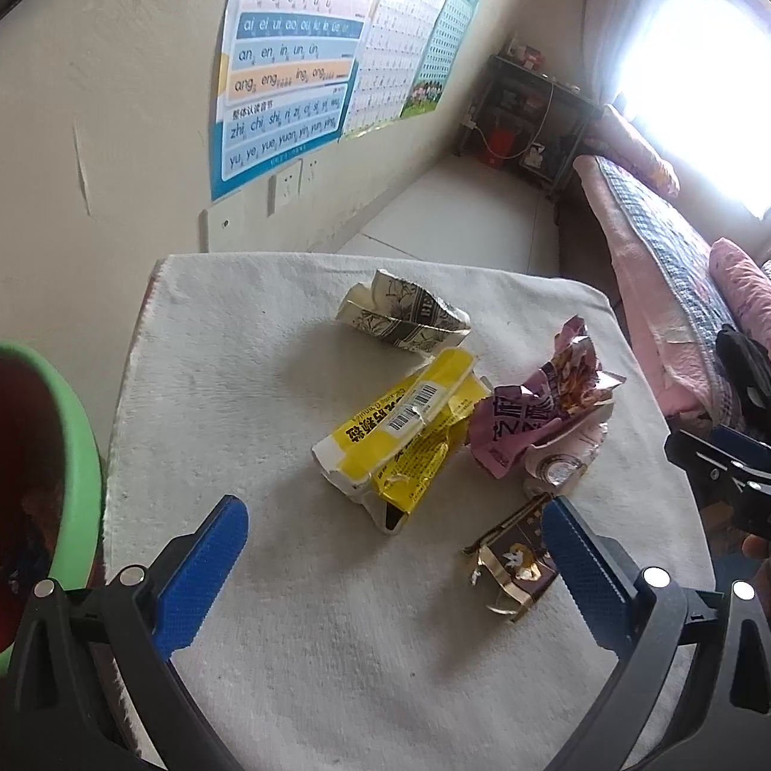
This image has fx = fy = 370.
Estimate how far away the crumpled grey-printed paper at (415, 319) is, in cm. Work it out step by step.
True span ≈ 9.5 cm
Endpoints: (349, 289), (460, 340)
Apparent span = √((460 − 349)² + (340 − 289)²) = 122 px
Distance from the camera = focal length × true span ÷ apparent span = 370 × 9.5 ÷ 122 = 28.8 cm
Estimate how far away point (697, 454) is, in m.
0.14
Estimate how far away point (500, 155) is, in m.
1.78
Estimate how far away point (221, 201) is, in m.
0.44
